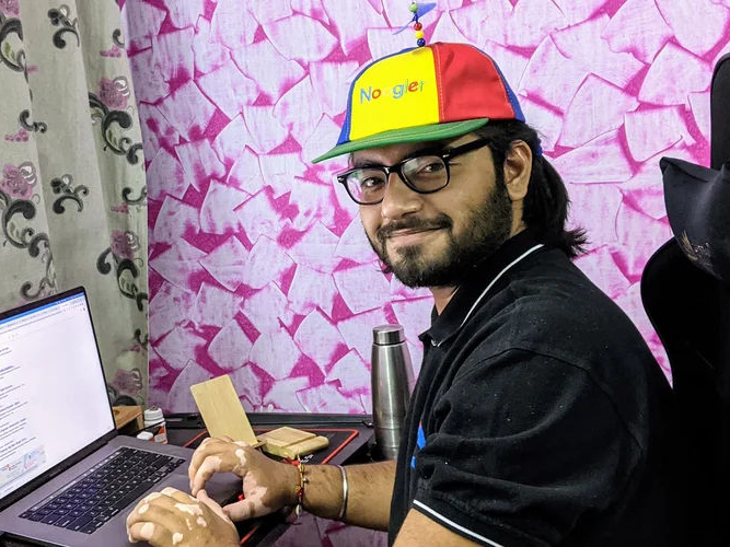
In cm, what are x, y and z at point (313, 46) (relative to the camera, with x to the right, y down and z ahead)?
(-12, -53, 179)

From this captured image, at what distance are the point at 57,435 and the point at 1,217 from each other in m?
0.52

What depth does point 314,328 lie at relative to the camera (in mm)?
1914

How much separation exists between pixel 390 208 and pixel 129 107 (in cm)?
97

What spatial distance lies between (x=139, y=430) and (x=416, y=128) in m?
0.90

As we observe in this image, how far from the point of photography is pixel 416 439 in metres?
1.10

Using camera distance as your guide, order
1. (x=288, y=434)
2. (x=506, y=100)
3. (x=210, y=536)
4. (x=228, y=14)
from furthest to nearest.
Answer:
(x=228, y=14) → (x=288, y=434) → (x=506, y=100) → (x=210, y=536)

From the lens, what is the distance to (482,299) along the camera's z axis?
1.11m

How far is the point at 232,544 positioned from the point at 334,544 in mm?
1048

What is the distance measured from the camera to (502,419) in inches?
33.0

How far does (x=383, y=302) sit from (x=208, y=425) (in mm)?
560

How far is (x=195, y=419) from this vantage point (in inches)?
67.1

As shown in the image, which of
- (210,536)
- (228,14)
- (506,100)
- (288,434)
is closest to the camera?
(210,536)

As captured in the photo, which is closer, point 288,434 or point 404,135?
point 404,135

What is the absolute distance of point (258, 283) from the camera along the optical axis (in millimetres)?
1938

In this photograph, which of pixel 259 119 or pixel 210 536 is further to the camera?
pixel 259 119

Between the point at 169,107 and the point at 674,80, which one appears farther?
the point at 169,107

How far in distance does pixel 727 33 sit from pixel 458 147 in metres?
0.74

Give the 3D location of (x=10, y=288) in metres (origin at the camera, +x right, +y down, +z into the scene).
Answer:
(-0.76, 0.03, 1.56)

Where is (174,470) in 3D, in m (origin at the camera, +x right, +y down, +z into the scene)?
(-0.33, 0.35, 1.31)

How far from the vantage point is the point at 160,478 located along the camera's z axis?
1.28 metres

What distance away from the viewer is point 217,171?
75.5 inches

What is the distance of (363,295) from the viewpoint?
1858mm
